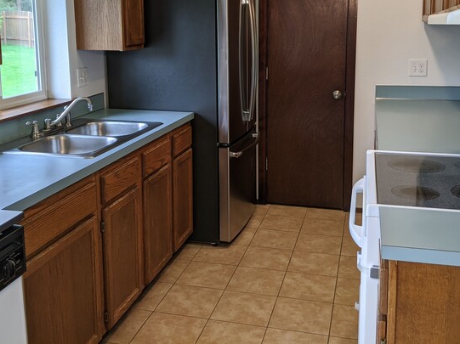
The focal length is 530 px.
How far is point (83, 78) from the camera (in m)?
3.234
